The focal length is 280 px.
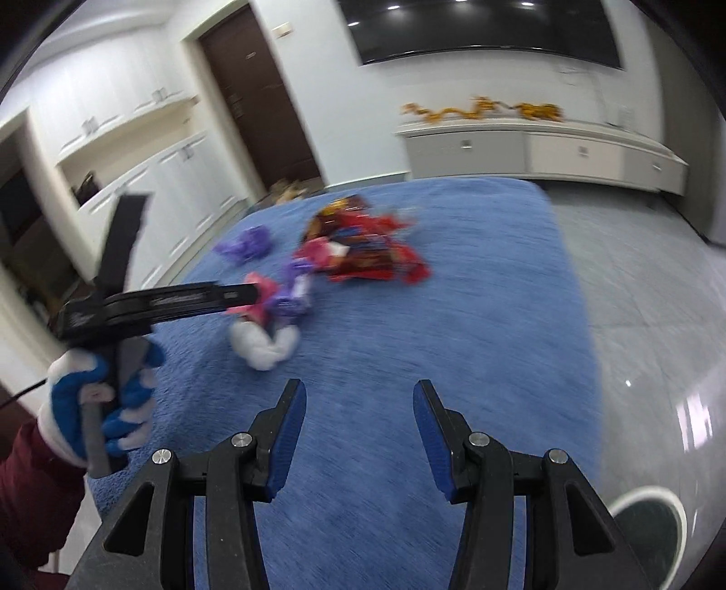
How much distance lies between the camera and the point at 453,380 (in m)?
0.173

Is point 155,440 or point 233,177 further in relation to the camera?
point 233,177

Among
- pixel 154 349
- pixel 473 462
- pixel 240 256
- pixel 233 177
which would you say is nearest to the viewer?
pixel 473 462

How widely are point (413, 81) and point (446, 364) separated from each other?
5.221 feet

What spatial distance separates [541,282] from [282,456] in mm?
230

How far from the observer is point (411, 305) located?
0.754ft

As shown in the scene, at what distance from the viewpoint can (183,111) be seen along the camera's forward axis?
166.7 centimetres

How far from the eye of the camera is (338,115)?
1340 millimetres

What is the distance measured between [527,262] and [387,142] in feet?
5.028

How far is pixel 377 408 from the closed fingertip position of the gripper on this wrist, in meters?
0.055

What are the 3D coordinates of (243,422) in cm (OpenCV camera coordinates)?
(-9.1, 8.5, 19.8)

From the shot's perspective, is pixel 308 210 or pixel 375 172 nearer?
pixel 308 210

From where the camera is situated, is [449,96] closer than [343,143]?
Yes

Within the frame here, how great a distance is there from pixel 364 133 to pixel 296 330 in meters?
1.585

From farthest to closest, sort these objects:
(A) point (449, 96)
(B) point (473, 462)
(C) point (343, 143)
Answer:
1. (C) point (343, 143)
2. (A) point (449, 96)
3. (B) point (473, 462)

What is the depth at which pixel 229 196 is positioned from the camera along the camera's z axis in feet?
7.339

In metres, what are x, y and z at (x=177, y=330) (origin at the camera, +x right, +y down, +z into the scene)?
(-0.250, 0.020, 0.328)

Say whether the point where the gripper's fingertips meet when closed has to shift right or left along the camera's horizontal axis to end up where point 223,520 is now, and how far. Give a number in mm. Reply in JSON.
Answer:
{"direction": "left", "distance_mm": 31}

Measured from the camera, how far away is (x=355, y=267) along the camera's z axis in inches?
10.27

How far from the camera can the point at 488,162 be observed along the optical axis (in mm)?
1100

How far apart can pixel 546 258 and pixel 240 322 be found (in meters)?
0.290

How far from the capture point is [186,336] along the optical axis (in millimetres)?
308

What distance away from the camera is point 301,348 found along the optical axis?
9.27 inches

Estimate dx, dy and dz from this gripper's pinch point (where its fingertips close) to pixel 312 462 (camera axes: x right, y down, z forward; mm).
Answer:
(-30, 58, 32)

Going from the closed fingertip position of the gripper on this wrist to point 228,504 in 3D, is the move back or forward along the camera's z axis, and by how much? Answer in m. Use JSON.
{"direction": "back", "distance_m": 0.080}

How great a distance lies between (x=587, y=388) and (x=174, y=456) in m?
0.215

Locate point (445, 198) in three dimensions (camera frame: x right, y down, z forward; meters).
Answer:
(0.117, -0.159, 0.340)
